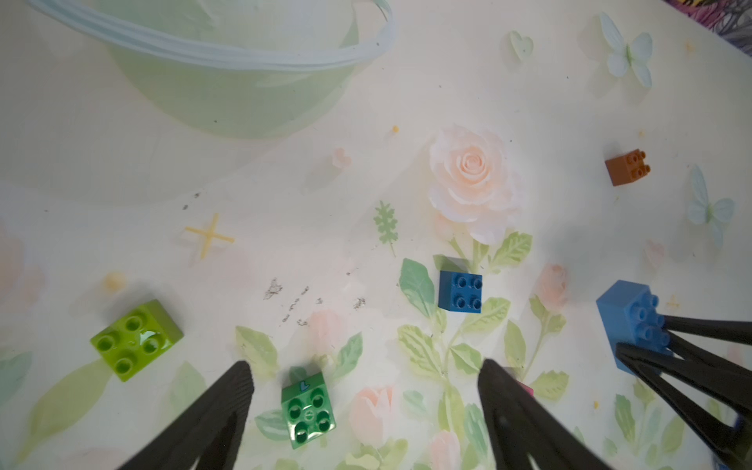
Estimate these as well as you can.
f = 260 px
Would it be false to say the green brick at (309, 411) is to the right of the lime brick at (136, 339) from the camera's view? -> no
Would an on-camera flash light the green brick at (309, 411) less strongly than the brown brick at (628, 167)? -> no
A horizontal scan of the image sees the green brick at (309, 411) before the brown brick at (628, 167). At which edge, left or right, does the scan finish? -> right
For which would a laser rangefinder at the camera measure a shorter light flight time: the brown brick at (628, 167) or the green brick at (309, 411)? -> the green brick
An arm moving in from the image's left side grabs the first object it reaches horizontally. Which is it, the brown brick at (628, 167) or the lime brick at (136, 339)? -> the lime brick
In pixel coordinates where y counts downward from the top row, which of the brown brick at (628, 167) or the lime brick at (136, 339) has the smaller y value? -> the brown brick
